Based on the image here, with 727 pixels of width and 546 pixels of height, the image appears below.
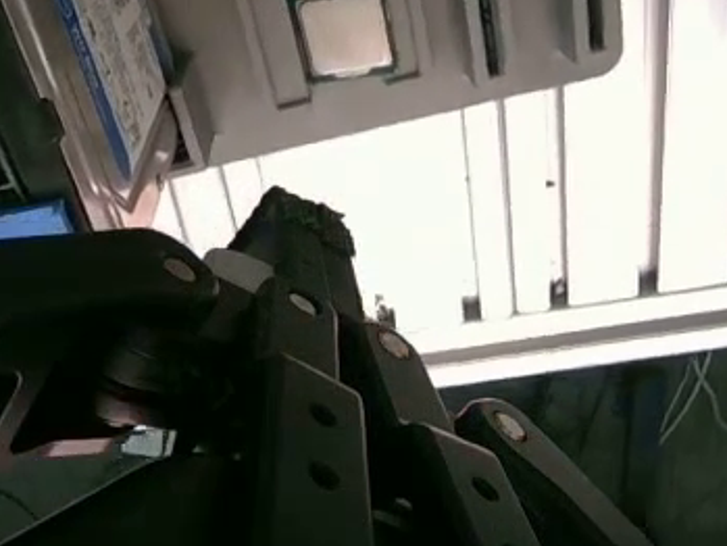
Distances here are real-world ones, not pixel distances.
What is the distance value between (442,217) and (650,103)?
3.74 inches

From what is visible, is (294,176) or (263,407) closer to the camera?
(263,407)

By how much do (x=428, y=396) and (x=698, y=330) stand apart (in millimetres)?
322

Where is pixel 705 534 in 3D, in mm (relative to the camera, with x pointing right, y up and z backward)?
(654, -506, -1686)

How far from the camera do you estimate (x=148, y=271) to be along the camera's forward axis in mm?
111

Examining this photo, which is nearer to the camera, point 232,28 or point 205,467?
point 205,467

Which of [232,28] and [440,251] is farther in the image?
[440,251]

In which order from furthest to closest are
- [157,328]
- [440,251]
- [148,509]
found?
[440,251]
[157,328]
[148,509]

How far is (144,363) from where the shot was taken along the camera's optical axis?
0.11 m

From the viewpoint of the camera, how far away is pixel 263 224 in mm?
163

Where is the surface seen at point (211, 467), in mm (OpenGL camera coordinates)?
(-17, -22, -91)

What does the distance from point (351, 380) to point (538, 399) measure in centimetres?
140.8

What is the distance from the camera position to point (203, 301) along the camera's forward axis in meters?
0.11

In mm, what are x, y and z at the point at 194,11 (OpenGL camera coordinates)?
(-64, 99, -308)

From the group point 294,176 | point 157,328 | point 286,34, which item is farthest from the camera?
point 294,176

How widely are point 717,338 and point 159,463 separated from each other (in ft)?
1.24

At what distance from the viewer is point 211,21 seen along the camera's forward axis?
1.021 feet

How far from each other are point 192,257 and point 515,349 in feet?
1.03

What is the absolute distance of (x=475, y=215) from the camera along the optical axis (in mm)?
375

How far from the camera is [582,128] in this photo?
0.36 meters

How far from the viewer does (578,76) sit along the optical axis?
0.34m

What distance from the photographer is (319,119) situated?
0.34 metres

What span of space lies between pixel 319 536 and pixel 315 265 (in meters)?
0.08
